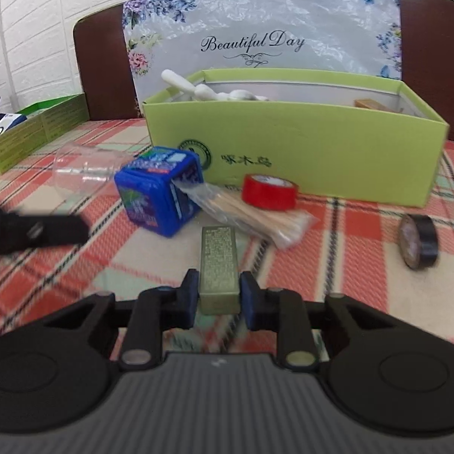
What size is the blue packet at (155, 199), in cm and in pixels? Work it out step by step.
Actual span ≈ 7.2 cm
Endpoints: (151, 230), (163, 147)
Span in the image = √((163 − 151)² + (230 − 147)²) = 84 px
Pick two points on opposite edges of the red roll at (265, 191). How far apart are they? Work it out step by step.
Actual span ≈ 4.4 cm
Endpoints: (242, 188), (296, 197)
Span in the image = √((296 − 242)² + (197 − 188)²) = 55 px
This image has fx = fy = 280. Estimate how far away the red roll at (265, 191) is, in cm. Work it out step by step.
Depth = focal length × actual span / span in the image = 280 × 4.4 / 55 = 22.4 cm
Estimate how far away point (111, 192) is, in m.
0.29
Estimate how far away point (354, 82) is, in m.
0.30
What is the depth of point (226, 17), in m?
0.37
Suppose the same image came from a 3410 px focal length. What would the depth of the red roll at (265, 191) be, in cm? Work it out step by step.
Depth = focal length × actual span / span in the image = 3410 × 4.4 / 55 = 272.8 cm
